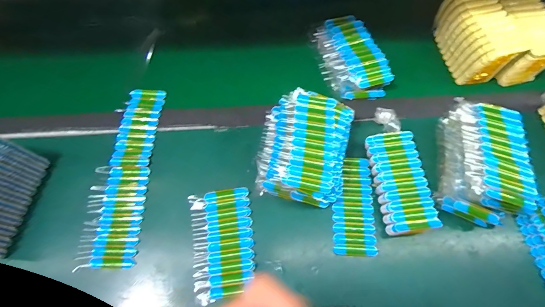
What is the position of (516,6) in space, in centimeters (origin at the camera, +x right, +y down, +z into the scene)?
(44.5, -26.8, 54.6)

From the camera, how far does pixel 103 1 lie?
828 millimetres

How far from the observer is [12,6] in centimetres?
74.4

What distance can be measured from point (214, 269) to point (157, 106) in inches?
11.97

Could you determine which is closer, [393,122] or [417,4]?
[393,122]

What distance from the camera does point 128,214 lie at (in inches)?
17.97

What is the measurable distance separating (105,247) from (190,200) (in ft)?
0.443

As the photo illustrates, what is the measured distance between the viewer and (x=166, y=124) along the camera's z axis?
0.519 metres

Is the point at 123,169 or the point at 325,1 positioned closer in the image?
the point at 123,169

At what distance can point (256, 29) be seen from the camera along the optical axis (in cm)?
109.4

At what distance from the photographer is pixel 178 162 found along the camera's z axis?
0.500 m

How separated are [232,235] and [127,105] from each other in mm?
305

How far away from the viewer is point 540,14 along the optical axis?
0.545 meters

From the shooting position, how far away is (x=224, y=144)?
51.4cm

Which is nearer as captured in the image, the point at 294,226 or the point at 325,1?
the point at 294,226

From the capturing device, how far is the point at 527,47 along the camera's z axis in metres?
0.509

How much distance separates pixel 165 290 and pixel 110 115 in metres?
0.311

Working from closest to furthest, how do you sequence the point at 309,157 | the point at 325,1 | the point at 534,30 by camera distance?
the point at 309,157
the point at 534,30
the point at 325,1

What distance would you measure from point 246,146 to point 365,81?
23.9cm

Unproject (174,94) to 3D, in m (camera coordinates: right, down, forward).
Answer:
(-0.268, -0.160, 0.816)

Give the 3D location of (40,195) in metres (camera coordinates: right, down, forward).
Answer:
(-0.362, 0.066, 0.467)

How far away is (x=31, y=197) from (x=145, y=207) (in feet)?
0.563

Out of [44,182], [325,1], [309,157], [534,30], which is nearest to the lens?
[309,157]
